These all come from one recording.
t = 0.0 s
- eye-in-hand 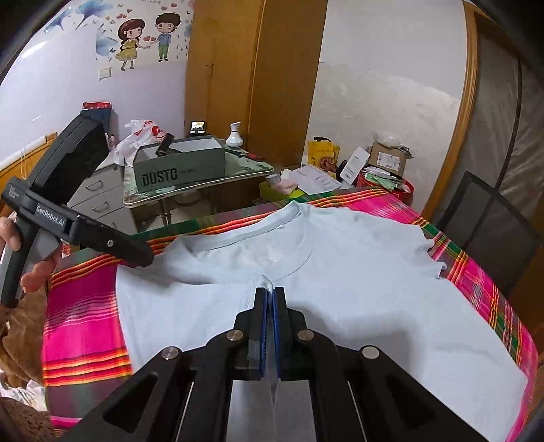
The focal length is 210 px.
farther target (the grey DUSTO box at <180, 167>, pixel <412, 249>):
the grey DUSTO box at <180, 167>
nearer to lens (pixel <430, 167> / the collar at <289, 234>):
the collar at <289, 234>
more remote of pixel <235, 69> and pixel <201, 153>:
pixel <235, 69>
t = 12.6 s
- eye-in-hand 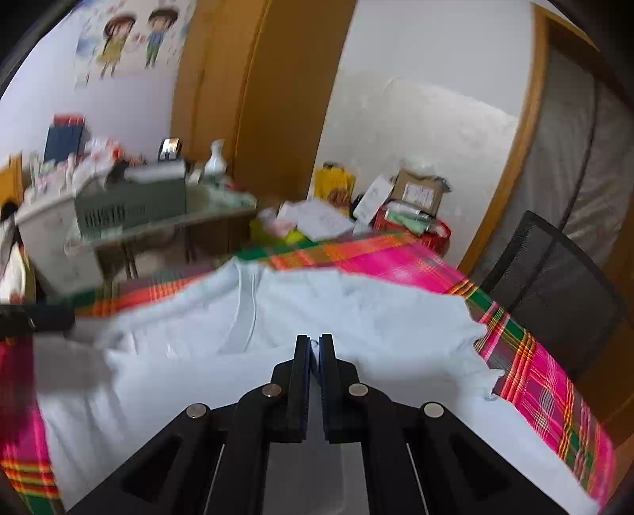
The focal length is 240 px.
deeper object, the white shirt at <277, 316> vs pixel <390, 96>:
pixel <390, 96>
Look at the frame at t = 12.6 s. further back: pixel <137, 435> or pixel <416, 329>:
pixel <416, 329>
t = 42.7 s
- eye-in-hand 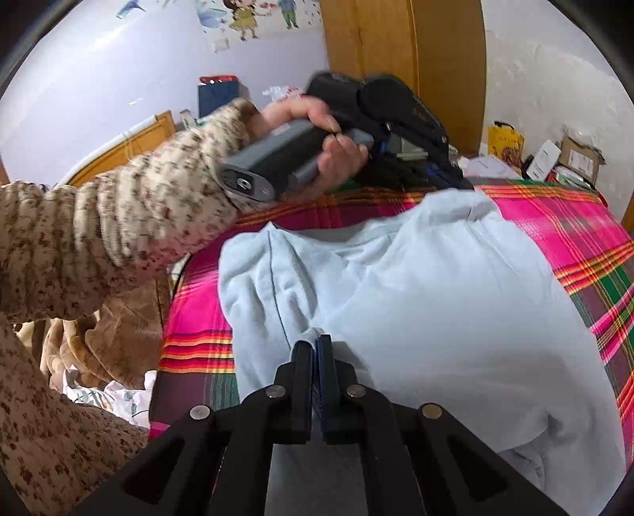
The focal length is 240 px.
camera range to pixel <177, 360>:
137 mm
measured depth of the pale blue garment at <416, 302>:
133 mm
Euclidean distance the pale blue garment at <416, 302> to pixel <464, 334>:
35 mm
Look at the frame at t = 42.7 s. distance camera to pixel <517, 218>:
196 mm
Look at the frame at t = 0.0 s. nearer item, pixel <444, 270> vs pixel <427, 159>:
pixel <444, 270>
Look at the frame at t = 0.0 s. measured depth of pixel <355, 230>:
313 mm
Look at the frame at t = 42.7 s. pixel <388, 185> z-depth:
238 mm
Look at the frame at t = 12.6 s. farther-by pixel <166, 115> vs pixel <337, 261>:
773 mm
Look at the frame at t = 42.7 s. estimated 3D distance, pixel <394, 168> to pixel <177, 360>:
258 mm
